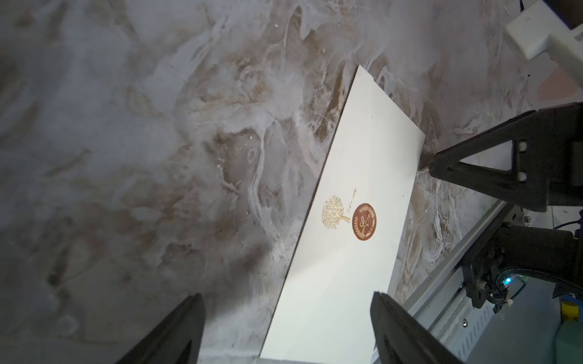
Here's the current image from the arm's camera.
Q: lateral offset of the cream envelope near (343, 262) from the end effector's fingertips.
0.045 m right

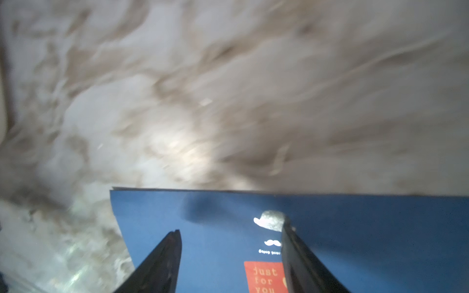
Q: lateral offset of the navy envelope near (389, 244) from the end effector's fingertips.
0.074 m right

